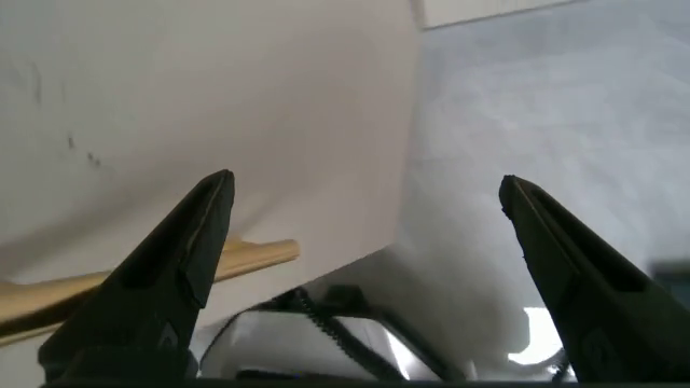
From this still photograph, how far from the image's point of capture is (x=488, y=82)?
67.3 centimetres

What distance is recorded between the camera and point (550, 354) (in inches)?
25.37

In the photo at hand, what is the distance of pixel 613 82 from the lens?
0.608 meters

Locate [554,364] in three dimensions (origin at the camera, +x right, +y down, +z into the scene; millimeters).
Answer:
(387, 315, 639)

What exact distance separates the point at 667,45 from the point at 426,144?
1.393 ft

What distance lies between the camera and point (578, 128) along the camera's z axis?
623mm

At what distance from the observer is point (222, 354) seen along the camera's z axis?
0.572m

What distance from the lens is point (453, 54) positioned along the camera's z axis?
696mm

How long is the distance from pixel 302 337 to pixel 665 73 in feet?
2.407

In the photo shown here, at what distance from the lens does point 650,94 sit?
59.0 cm

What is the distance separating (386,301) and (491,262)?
22.6cm

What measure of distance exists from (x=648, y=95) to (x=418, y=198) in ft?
1.394

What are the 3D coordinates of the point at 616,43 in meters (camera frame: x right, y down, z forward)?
(0.476, -0.262, 0.609)

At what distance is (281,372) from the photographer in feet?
1.764
